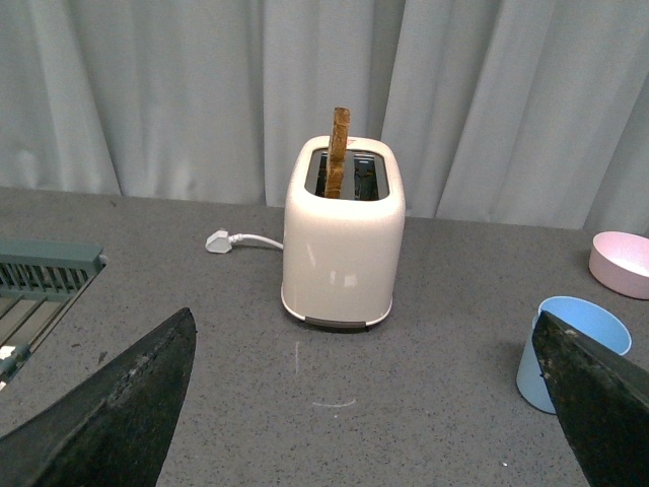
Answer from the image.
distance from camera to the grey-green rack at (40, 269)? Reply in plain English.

59.2cm.

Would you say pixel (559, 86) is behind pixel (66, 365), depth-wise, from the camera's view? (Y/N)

Y.

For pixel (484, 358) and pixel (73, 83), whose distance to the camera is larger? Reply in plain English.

Pixel (73, 83) is the more distant one.

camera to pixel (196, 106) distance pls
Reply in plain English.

Maybe 64.9cm.

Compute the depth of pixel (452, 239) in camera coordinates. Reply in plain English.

Maybe 67.5cm.

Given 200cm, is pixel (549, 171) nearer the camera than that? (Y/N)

Y.

